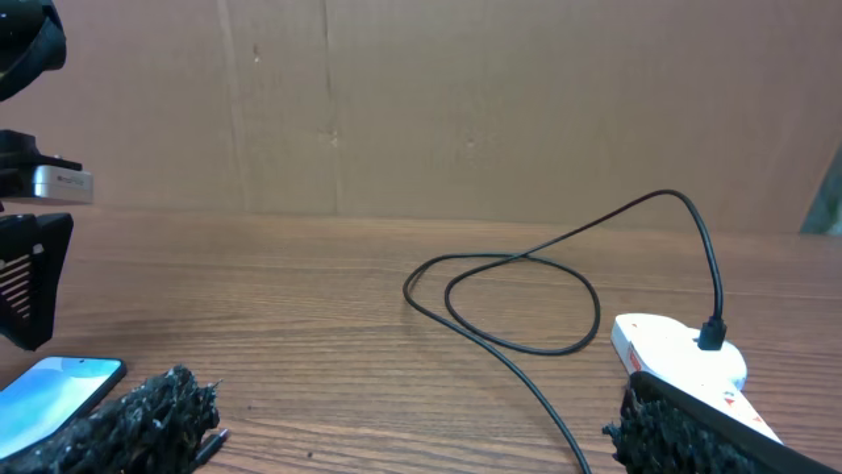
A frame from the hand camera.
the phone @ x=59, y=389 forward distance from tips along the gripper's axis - 17.2 cm
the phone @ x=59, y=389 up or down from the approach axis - Down
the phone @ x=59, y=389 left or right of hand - Left
